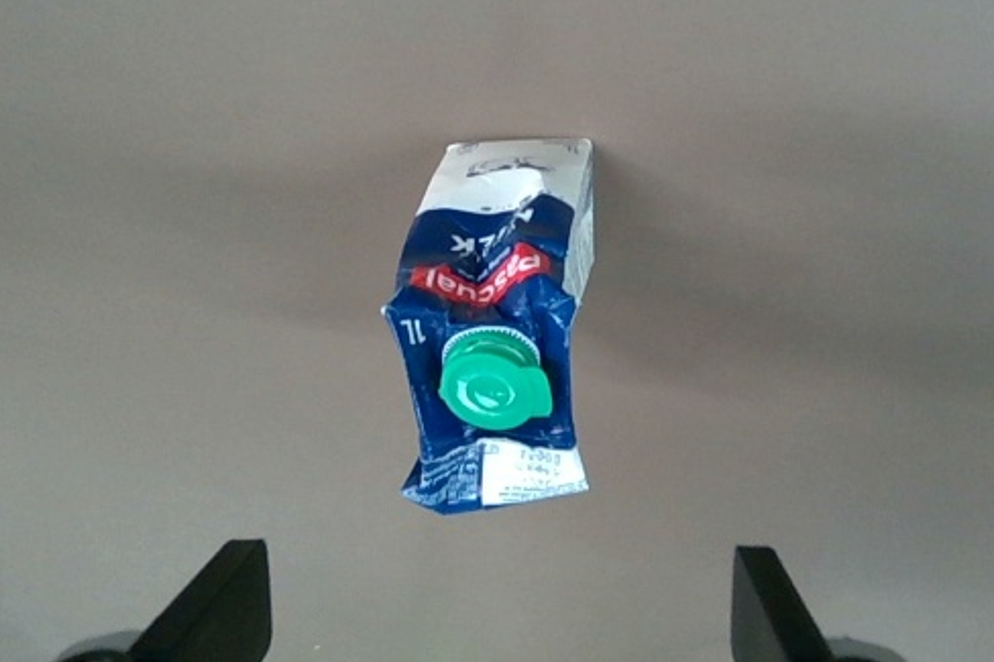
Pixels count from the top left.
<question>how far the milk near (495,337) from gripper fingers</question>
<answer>That's about 8.9 cm.</answer>
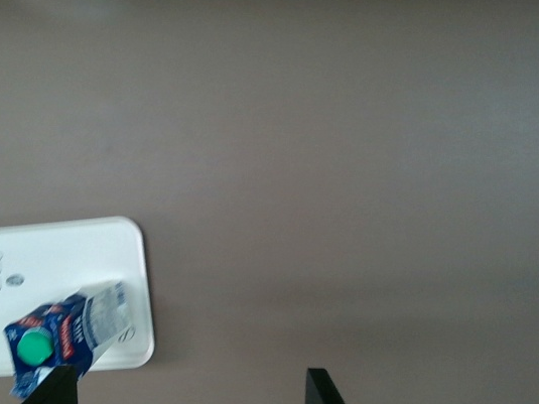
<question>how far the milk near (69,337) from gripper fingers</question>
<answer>That's about 29.1 cm.</answer>
